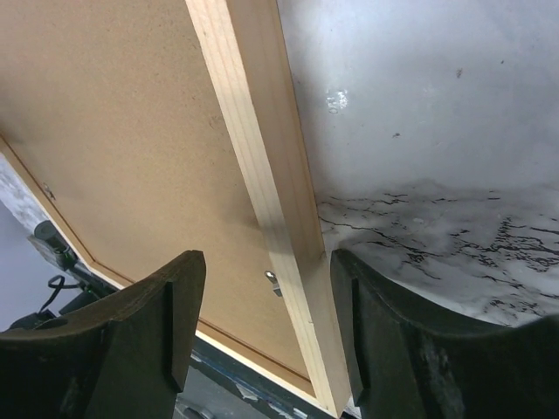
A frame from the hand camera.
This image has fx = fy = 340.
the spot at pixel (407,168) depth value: 11 cm
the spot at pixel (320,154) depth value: 12 cm
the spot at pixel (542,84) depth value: 7 cm
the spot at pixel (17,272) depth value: 71 cm
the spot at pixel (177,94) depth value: 14 cm
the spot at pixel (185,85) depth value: 13 cm
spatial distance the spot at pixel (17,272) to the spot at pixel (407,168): 86 cm
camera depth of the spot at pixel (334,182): 13 cm
